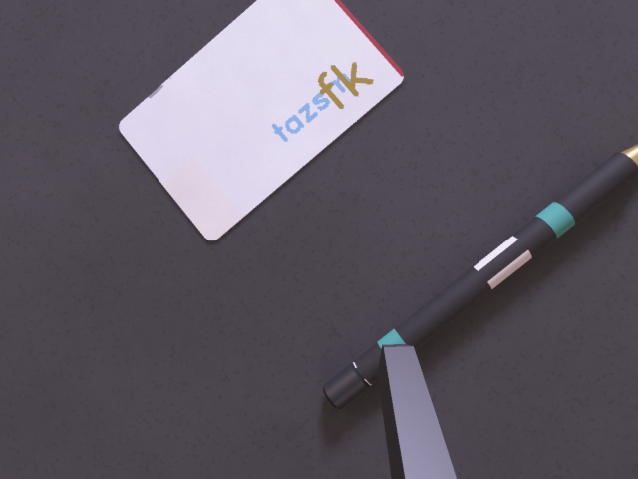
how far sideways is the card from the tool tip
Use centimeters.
1.4 cm to the right

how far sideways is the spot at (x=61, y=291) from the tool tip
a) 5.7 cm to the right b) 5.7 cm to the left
b) 5.7 cm to the left

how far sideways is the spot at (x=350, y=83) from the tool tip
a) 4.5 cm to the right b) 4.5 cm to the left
a) 4.5 cm to the right

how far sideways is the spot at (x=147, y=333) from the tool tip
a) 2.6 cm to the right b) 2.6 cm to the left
b) 2.6 cm to the left

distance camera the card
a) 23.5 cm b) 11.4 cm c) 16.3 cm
c) 16.3 cm

